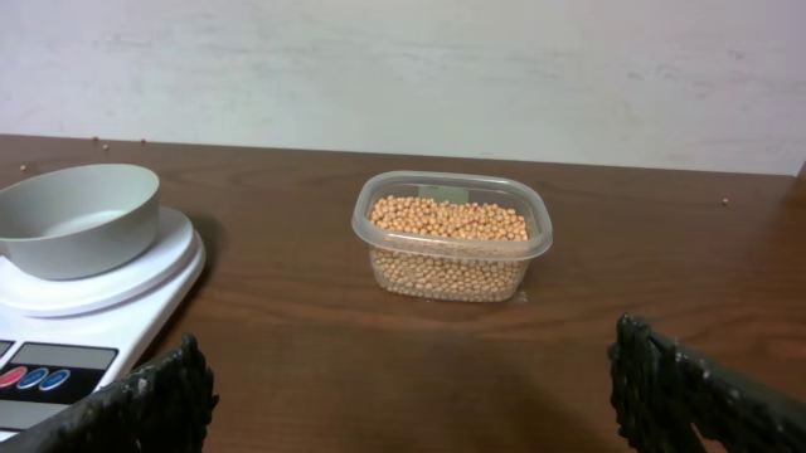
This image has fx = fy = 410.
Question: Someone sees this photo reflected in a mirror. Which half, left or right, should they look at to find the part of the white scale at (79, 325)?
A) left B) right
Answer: B

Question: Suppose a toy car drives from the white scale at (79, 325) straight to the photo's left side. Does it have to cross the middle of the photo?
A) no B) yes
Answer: A

